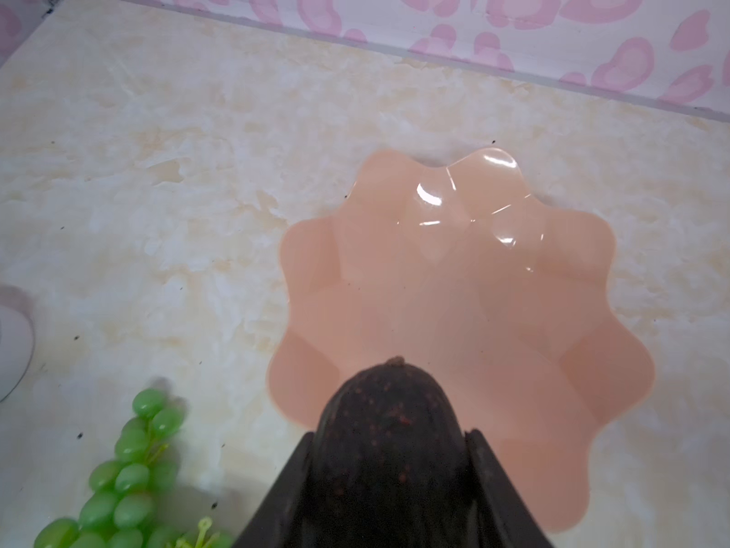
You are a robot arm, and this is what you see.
How far away from the viewer does point <607, 192> sit (cm)? Reply in plain English.
Answer: Somewhere near 29.5 centimeters.
From this vantage point, how far off is the peach-pink bowl at <475, 285> (cm)? Reply in plain English.
Answer: Approximately 26.1 centimeters.
Work out whether point <117, 464> or point <223, 278> is the more distant one. Reply in plain English.
Answer: Point <223, 278> is farther.
Tell me the distance from the camera to point <377, 188>. (Unit: cm) Reply in plain English.
Answer: That's 25.0 centimeters.
From where the camera is, is point <654, 155> the more distant one compared to point <163, 434>? Answer yes or no.
Answer: Yes.
